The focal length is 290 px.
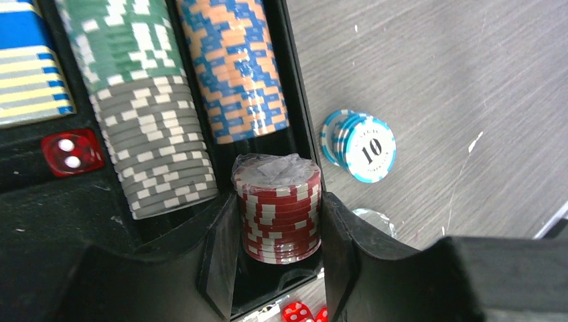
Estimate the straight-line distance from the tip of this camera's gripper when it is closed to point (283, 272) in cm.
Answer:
4.3

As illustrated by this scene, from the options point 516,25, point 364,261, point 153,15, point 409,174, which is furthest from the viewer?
point 516,25

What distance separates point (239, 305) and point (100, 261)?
0.397 ft

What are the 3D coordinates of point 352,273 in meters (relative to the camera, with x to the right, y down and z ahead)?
(0.018, 0.030, 0.078)

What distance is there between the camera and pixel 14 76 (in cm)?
10.8

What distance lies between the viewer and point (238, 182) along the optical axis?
12.7cm

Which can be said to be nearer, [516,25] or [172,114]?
[172,114]

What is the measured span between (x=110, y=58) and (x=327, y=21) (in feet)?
0.461

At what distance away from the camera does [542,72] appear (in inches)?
12.18

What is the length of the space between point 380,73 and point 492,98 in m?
0.144

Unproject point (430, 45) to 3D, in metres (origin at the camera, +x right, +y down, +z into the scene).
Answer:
(0.120, -0.096, 0.236)

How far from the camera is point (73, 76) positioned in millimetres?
117

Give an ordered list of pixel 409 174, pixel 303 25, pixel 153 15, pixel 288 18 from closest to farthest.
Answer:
pixel 153 15 < pixel 288 18 < pixel 303 25 < pixel 409 174

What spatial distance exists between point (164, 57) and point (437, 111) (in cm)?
22.3

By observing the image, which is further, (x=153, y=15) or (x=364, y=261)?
(x=153, y=15)

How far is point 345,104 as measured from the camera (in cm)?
20.6

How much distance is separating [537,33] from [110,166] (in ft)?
1.324

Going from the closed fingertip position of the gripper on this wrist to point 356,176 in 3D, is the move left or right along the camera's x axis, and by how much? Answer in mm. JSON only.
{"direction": "right", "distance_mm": 48}

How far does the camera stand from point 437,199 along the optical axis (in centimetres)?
25.9

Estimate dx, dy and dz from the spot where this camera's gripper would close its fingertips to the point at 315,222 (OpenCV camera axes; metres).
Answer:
(0.017, 0.009, -0.020)

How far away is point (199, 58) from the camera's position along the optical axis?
0.417 feet

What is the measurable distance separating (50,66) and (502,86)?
13.94 inches

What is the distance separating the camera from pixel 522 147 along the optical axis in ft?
1.012

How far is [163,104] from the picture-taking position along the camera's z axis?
11.4 cm

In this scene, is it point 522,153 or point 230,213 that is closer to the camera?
point 230,213

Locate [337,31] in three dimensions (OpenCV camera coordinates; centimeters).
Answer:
(3.7, -8.9, 19.8)

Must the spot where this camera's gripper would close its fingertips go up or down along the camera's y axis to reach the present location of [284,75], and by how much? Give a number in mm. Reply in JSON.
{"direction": "up", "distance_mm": 63}
